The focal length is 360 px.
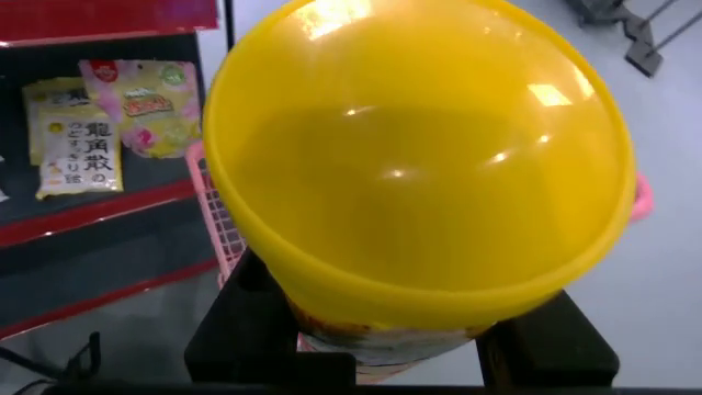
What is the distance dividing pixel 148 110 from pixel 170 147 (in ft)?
0.308

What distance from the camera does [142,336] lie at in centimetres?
103.4

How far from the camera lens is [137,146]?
70.2 cm

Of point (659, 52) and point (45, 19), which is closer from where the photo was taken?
point (45, 19)

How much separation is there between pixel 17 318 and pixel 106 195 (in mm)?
537

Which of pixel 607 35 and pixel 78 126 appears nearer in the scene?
pixel 78 126

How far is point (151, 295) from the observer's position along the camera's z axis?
1.070 m

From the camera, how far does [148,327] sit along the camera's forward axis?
104.5cm

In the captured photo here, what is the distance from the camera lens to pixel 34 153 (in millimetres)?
671

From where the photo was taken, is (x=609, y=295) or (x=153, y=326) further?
(x=609, y=295)

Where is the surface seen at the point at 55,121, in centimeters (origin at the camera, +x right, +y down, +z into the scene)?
(-56.9, -15.3, 68.8)

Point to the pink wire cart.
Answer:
(214,214)

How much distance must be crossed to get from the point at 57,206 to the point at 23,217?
51 millimetres

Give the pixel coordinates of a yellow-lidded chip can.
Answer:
(416, 164)

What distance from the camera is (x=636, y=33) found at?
2.664 meters

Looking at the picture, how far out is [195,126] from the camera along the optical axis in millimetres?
707

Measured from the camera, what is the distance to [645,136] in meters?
2.164

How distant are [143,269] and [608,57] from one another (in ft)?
9.928

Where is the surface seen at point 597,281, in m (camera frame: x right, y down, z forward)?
(0.999, 0.328, 1.451)
